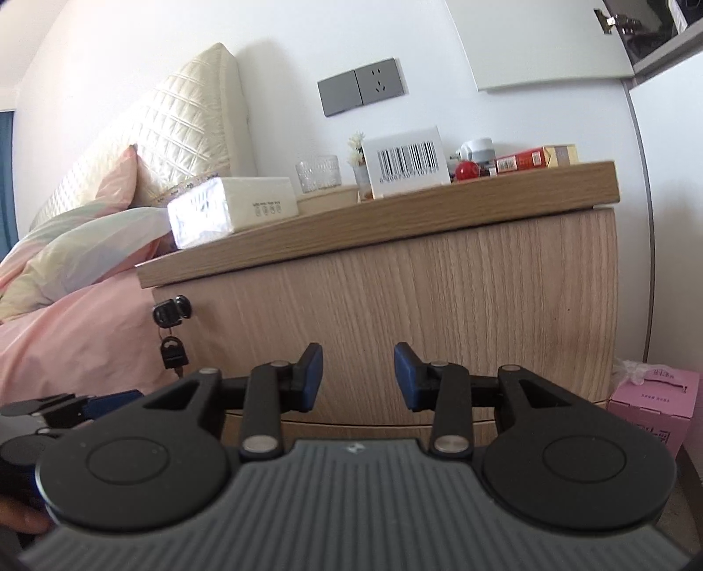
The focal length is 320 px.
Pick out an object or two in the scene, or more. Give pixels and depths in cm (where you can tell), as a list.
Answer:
- pink box [655, 404]
- glass cup [319, 174]
- key [174, 352]: 26.8 cm

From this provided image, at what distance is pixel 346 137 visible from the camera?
0.637m

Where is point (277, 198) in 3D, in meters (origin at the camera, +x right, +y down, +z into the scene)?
(-0.092, -0.084, 0.368)

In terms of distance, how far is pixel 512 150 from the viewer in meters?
0.541

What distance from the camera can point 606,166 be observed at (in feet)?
0.463

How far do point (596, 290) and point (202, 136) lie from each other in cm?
71.3

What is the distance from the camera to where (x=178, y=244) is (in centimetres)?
31.5

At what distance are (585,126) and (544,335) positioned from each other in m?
0.539

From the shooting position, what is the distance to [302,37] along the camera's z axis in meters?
0.603

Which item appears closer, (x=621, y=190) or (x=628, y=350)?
(x=621, y=190)

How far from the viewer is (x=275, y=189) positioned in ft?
1.204

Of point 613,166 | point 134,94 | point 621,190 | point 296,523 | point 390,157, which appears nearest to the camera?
point 296,523

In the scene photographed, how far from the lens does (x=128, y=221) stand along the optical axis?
44.2 centimetres

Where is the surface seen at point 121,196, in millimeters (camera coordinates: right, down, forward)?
(-560, -174, 618)

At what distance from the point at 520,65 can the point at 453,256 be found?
530mm

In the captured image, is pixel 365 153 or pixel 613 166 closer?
pixel 613 166

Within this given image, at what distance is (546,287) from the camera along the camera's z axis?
0.177 metres

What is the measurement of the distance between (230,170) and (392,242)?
53.9 centimetres
